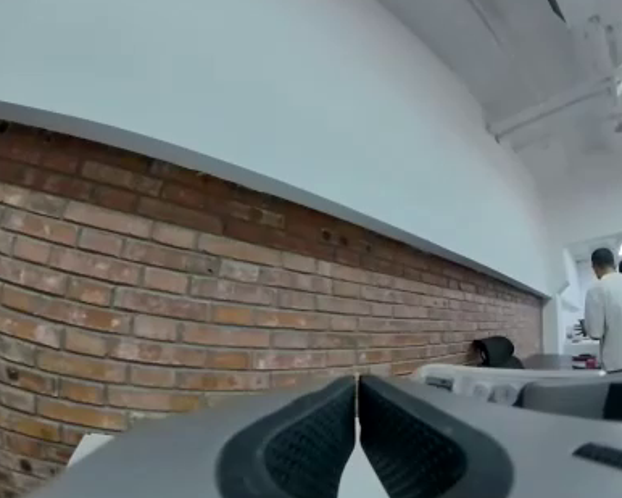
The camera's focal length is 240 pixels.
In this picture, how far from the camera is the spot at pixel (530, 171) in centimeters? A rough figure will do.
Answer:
Roughly 239cm.
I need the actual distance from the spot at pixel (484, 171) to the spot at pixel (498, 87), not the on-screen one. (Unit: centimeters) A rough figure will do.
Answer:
Roughly 106cm.
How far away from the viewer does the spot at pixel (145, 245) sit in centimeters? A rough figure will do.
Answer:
Roughly 56cm.
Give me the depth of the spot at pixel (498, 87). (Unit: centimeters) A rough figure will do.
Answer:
Roughly 155cm.
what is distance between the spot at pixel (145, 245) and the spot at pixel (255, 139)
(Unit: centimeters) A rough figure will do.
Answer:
Roughly 37cm.
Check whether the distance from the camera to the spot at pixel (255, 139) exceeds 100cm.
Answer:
Nope.
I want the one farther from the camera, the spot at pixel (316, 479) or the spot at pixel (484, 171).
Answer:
The spot at pixel (484, 171).
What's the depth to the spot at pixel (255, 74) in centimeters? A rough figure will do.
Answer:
Roughly 63cm.
